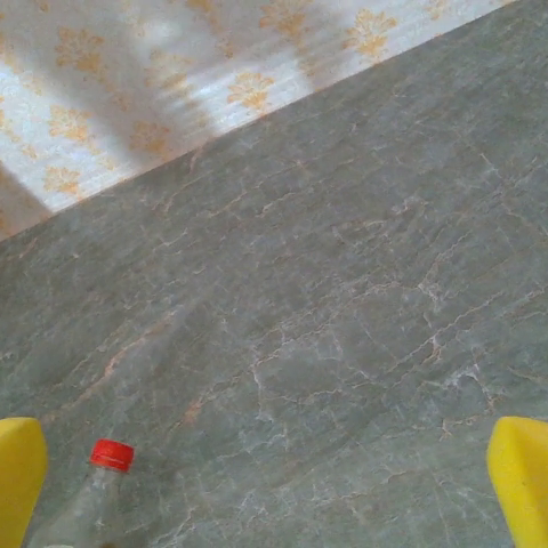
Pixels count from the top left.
* **Hand cam up/down from the gripper's centerline for the red-capped bottle at pixel <81, 525>:** down
* **the red-capped bottle at pixel <81, 525> horizontal side vs hand:** left
* **the red-capped bottle at pixel <81, 525> distance along gripper axis:** 156 millimetres
